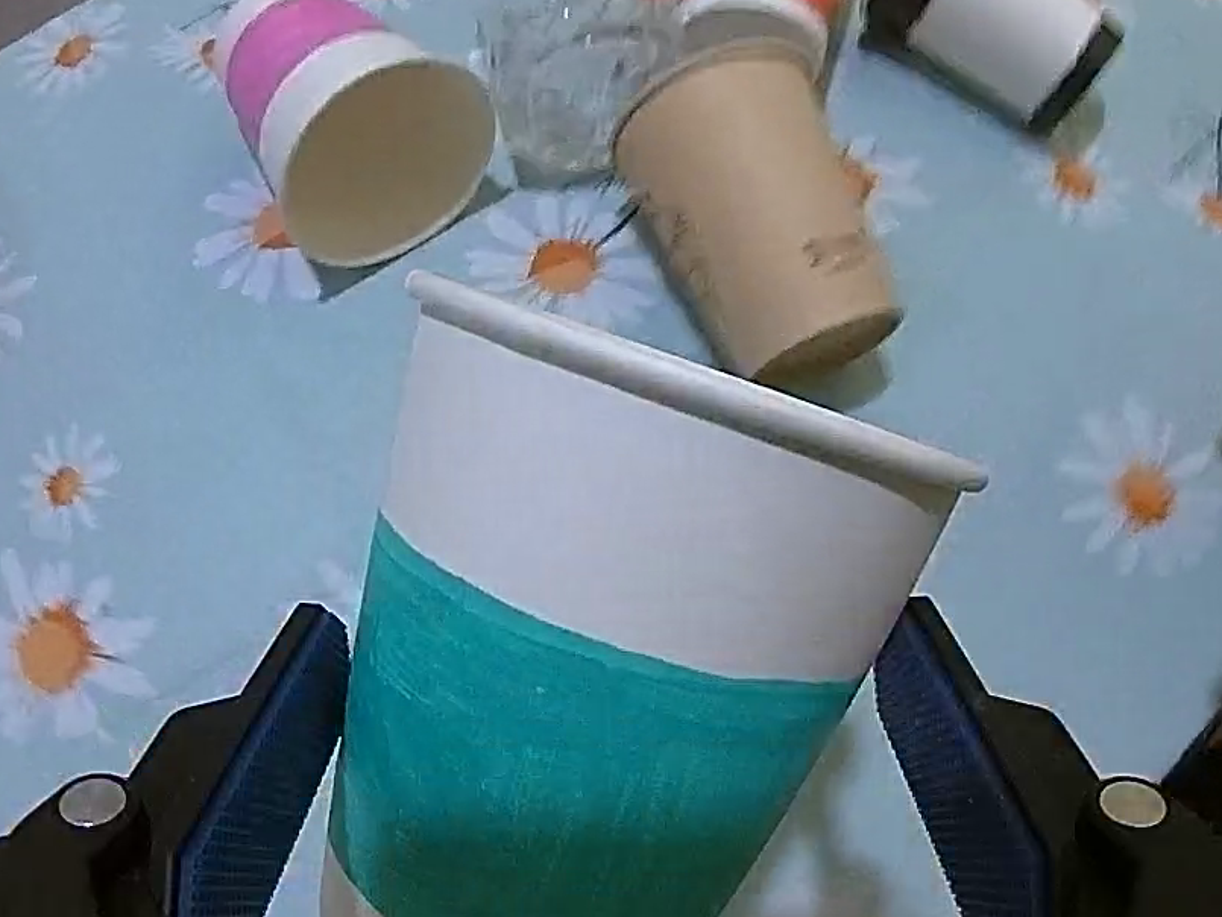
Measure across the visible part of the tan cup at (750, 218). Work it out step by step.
Actual span ≈ 5.8 cm
Endpoints: (664, 253), (850, 178)
Span in the image = √((850 - 664)² + (253 - 178)²) = 201 px
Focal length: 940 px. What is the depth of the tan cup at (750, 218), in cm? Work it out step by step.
Distance from the camera = focal length · actual span / span in the image = 940 · 5.8 / 201 = 27.1 cm
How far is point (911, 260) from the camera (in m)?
0.315
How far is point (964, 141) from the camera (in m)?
0.344
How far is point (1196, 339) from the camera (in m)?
0.308
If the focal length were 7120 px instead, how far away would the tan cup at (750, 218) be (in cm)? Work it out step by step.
Distance from the camera = focal length · actual span / span in the image = 7120 · 5.8 / 201 = 205.5 cm
